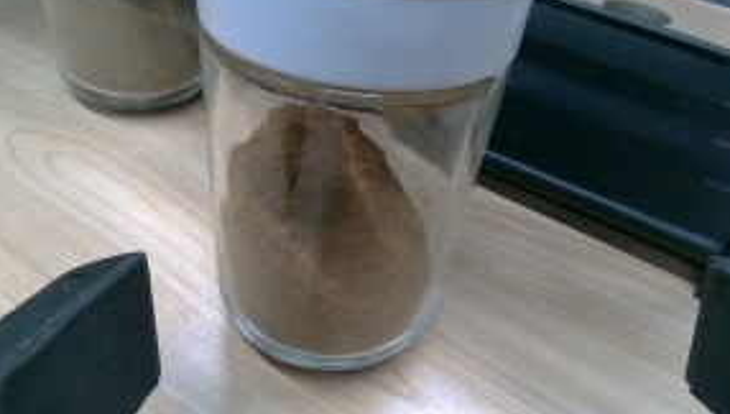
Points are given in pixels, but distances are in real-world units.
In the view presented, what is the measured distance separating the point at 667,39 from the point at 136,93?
28.8 cm

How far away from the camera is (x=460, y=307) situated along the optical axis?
164 millimetres

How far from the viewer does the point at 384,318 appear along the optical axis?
0.416ft

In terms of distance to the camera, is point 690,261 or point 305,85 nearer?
point 305,85

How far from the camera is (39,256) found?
0.160 meters

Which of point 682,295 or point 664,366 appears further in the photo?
point 682,295

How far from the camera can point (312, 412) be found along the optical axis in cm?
13.2

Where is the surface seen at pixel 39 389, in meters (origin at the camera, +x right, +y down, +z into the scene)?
(-0.037, 0.021, 0.062)

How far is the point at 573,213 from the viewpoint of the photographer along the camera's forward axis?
0.206 metres

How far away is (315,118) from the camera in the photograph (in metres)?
0.091

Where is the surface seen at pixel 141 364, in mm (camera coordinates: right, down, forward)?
(-36, 25, 88)

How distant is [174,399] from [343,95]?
0.286ft

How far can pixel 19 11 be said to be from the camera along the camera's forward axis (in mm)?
284

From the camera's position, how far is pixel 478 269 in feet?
0.581

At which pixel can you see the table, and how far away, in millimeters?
(24, 182), 184 millimeters

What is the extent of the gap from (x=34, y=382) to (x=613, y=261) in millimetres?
176
